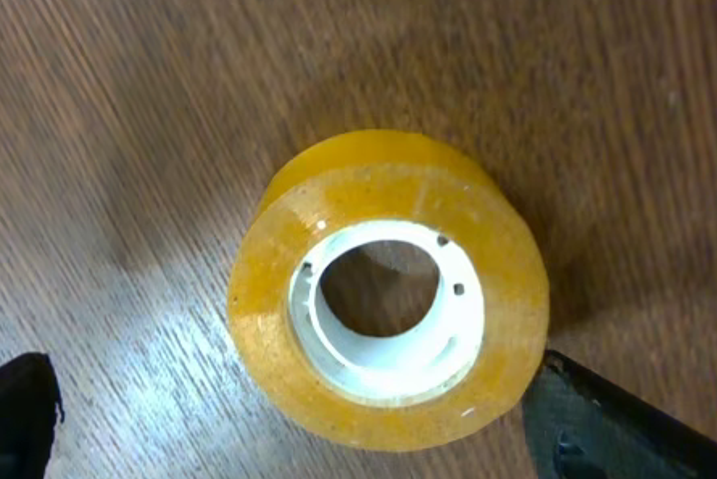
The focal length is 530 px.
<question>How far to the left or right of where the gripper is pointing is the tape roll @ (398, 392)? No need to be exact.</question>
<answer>2 centimeters right.</answer>
